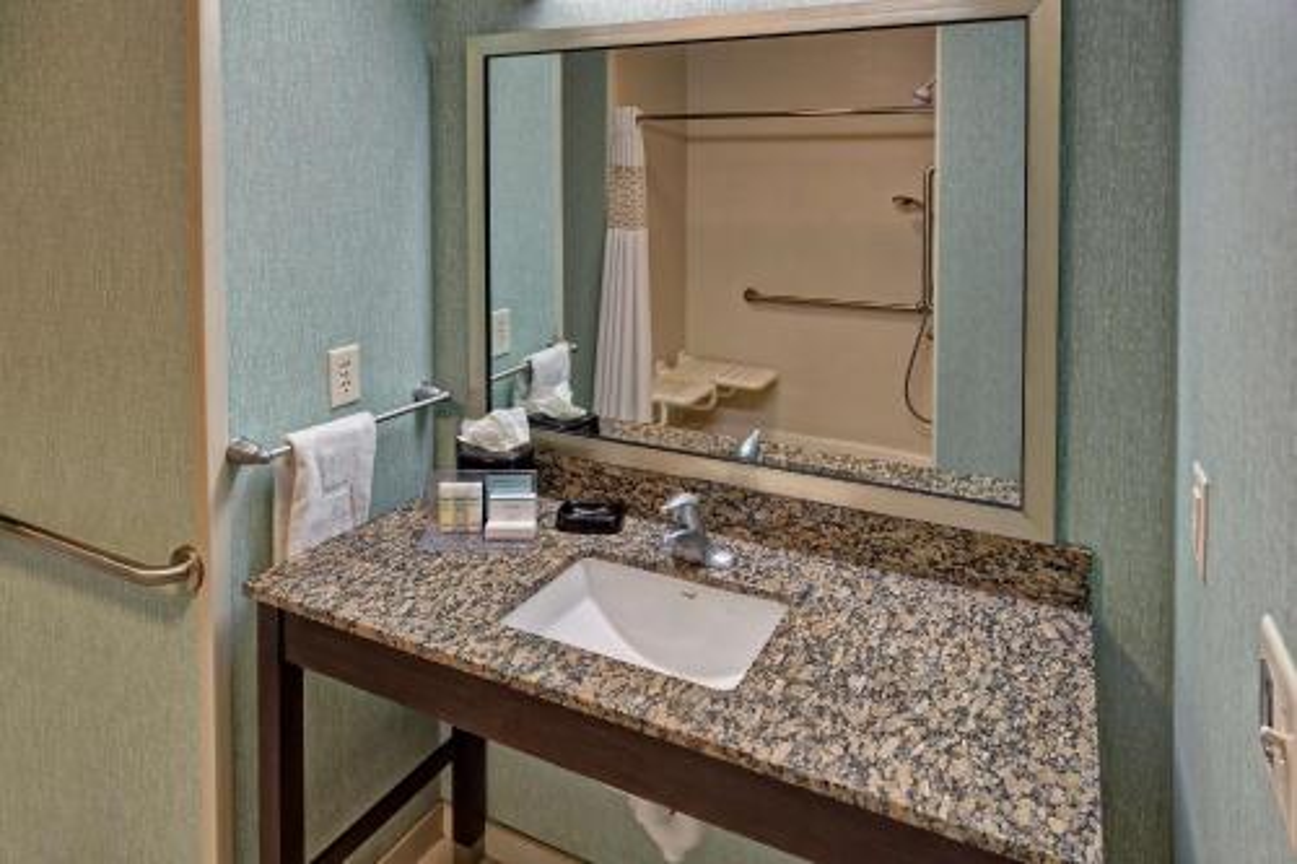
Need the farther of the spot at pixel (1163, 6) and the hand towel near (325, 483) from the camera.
hand towel near (325, 483)
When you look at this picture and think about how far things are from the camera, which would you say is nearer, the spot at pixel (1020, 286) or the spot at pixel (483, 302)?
spot at pixel (1020, 286)
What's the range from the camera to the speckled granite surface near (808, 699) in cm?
193
